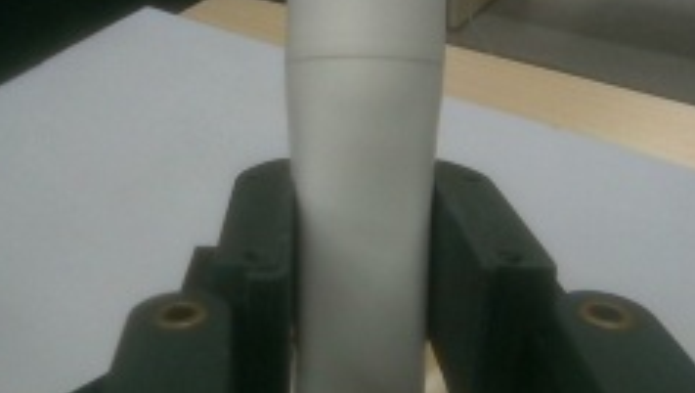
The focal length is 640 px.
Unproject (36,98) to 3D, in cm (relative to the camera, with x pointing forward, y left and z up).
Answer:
(49.1, 25.0, 7.9)

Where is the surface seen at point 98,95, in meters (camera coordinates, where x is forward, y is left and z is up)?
(0.488, 0.197, 0.080)

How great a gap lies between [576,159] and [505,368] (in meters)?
0.349

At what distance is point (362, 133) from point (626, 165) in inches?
13.87

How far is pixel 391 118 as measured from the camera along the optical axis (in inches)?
3.05

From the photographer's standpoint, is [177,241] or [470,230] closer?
[470,230]

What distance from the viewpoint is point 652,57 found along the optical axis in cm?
188.2

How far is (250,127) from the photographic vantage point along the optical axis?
442 millimetres

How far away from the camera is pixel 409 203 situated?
3.15 inches

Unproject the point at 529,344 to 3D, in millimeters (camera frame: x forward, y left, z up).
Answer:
(71, -19, -16)

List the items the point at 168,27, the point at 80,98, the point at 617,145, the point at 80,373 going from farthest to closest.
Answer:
the point at 168,27 → the point at 80,98 → the point at 617,145 → the point at 80,373

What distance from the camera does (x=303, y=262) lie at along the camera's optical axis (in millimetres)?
81

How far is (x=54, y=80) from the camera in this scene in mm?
512

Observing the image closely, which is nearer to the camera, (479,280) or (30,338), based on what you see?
(479,280)

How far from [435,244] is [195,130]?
1.264ft

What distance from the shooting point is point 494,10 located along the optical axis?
2.160 m

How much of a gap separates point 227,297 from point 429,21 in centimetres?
4.1

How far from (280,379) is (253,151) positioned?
14.13 inches

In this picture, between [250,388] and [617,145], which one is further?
[617,145]

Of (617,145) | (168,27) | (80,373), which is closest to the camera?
(80,373)

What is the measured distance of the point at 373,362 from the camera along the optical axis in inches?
3.21

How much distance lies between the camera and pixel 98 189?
0.399 m
